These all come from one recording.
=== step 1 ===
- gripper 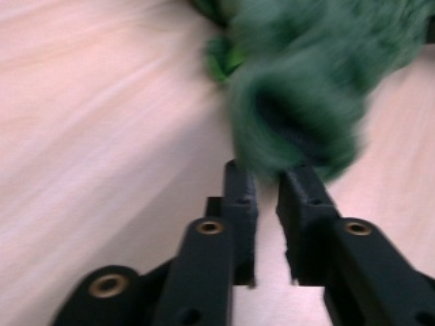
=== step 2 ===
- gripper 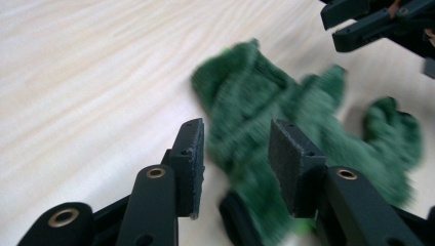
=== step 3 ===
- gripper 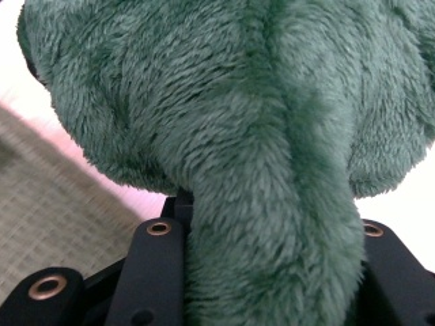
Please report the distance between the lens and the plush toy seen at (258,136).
~0.067 m
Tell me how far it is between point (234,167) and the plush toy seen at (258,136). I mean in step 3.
~0.009 m
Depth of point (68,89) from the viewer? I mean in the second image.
~0.209 m
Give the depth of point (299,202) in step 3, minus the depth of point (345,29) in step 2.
-0.121 m
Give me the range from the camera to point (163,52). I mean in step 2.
~0.256 m
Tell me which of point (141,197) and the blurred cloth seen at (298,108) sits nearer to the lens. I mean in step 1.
the blurred cloth seen at (298,108)
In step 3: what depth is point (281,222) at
~0.062 m
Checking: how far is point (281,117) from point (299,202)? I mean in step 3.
~0.020 m
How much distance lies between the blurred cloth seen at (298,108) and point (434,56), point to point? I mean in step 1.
~0.238 m
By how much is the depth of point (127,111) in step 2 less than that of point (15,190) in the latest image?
0.074 m
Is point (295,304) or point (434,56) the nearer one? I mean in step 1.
point (295,304)
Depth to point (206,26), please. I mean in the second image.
~0.293 m
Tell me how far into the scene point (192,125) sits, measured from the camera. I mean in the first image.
~0.152 m
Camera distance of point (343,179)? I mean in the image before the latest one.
~0.067 m
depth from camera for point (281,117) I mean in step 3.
~0.068 m
